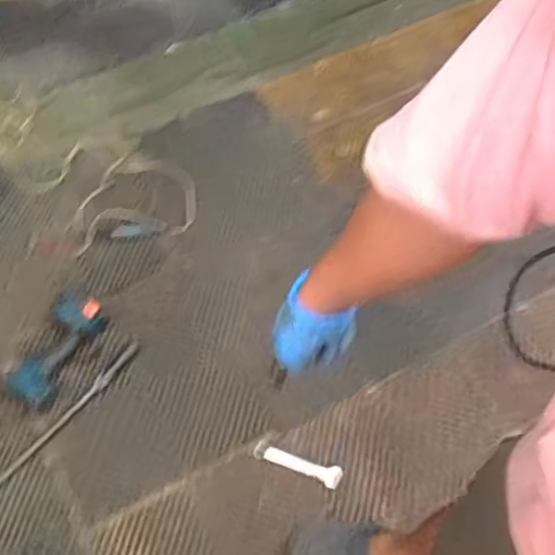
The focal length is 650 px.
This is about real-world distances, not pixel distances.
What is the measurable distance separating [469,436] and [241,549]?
491 millimetres

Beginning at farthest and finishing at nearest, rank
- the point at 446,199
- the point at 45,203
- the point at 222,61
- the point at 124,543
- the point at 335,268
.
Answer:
the point at 222,61 > the point at 45,203 > the point at 124,543 > the point at 335,268 > the point at 446,199

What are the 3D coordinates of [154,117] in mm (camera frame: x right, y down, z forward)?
(-326, -424, 1673)

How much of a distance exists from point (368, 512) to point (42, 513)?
59.6 centimetres

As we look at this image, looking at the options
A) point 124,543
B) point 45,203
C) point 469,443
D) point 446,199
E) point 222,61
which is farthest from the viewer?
point 222,61

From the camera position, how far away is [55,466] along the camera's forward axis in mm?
1223

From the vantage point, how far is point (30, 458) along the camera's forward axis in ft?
4.019

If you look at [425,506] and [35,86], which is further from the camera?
[35,86]

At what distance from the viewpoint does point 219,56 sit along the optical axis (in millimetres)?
1793

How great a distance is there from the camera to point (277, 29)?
6.078 ft

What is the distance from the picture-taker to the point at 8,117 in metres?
1.566

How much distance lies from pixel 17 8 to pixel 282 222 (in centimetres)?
98.2

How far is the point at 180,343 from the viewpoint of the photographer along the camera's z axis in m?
1.410

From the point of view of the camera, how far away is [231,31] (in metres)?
1.835

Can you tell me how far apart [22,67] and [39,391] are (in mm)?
890

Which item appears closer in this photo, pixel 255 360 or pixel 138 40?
pixel 255 360

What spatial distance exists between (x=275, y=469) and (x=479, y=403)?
0.429 meters

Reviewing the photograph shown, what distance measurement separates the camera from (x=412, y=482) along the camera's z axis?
51.68 inches

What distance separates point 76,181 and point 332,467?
2.887 feet

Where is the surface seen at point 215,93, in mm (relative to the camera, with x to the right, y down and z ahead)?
(-168, -498, 1721)

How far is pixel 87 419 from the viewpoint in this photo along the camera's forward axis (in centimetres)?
128.9

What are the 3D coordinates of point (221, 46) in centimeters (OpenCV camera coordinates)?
(-16.0, -66.2, 181.1)
